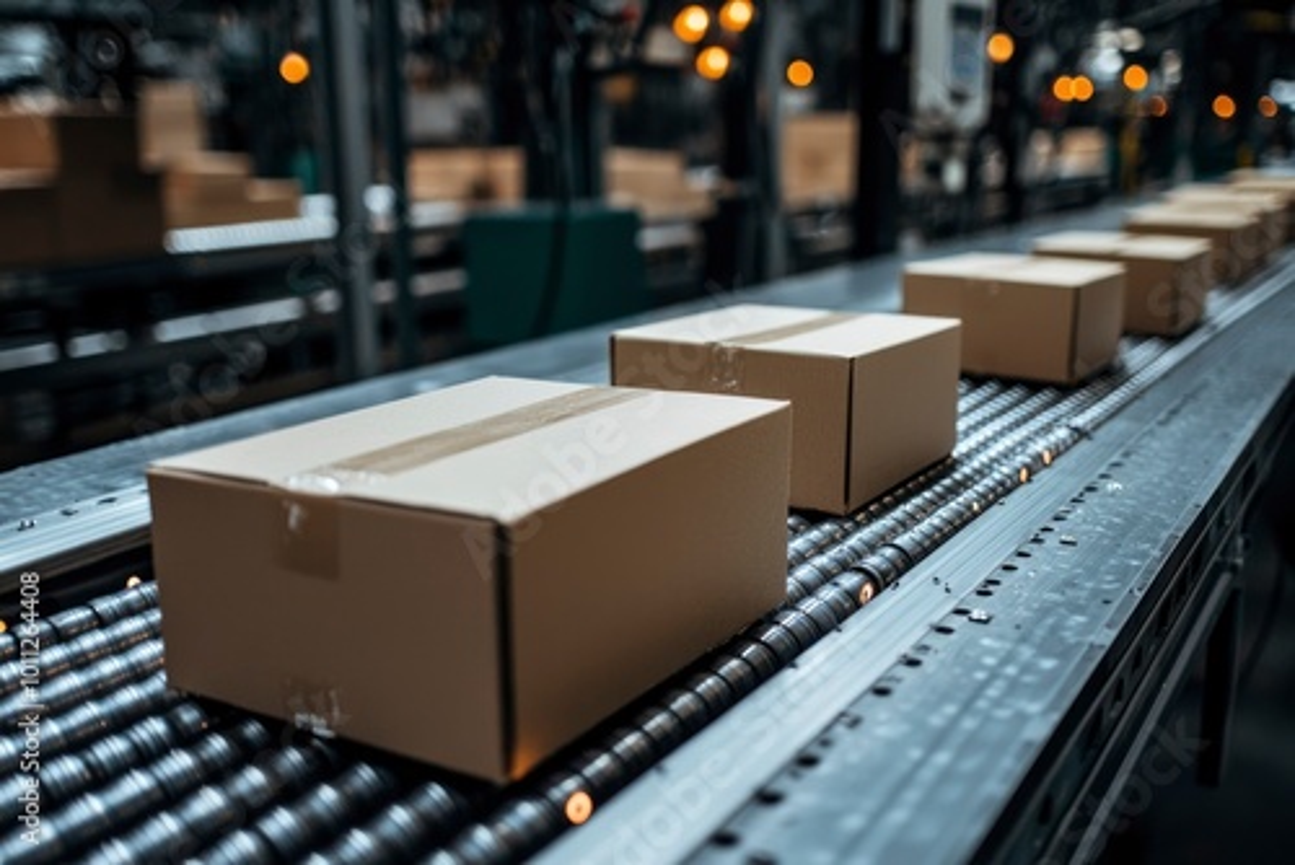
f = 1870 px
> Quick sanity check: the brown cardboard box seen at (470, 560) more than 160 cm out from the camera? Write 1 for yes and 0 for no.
0
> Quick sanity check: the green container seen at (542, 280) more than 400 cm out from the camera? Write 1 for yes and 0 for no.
1
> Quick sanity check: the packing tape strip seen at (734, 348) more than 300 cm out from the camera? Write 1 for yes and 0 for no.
0
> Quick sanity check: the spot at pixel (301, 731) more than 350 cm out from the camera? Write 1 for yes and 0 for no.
0
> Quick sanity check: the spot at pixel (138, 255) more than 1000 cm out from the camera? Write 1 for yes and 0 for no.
0
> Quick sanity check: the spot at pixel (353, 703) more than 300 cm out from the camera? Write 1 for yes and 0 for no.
0
